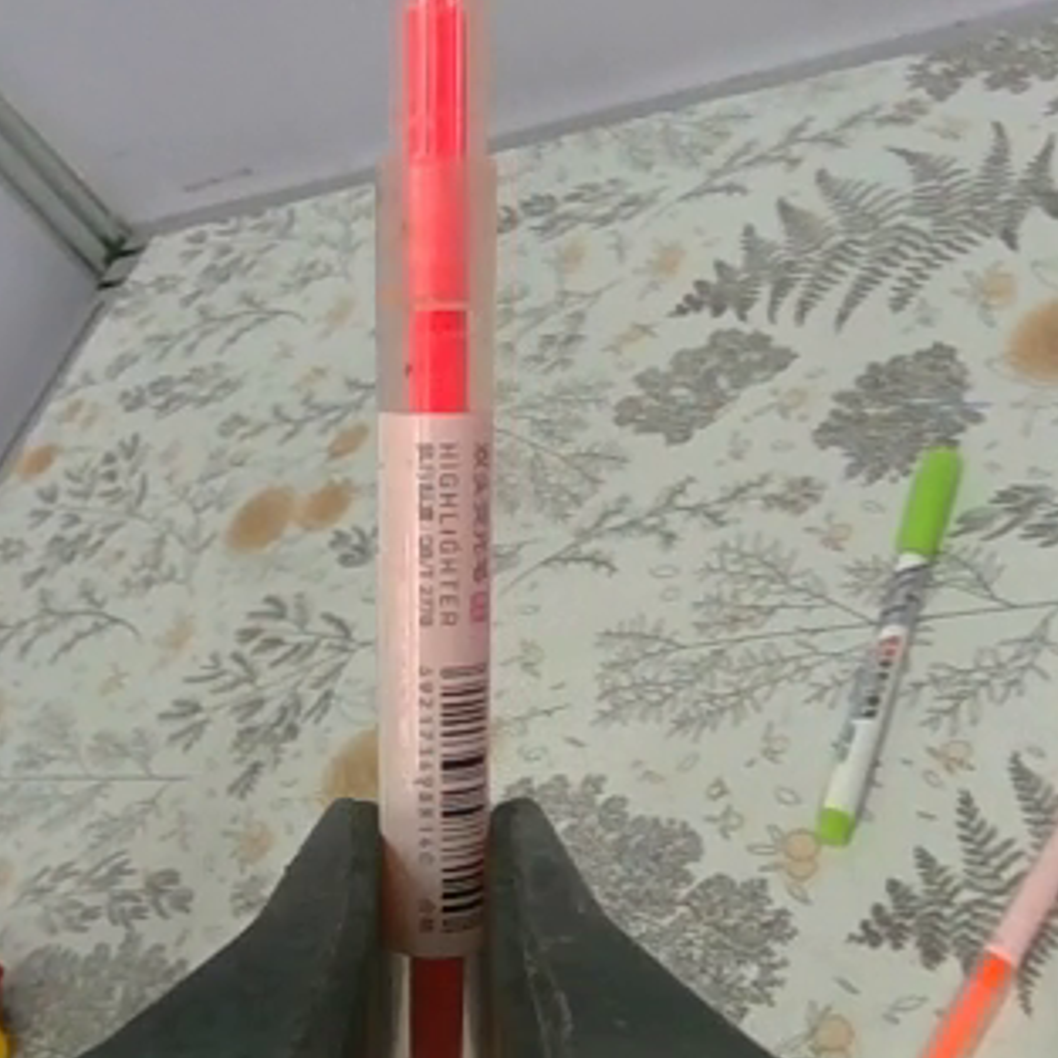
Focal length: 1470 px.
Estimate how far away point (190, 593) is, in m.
0.684
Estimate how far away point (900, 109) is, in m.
0.607
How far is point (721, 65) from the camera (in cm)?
70.8
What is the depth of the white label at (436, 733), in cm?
12.8
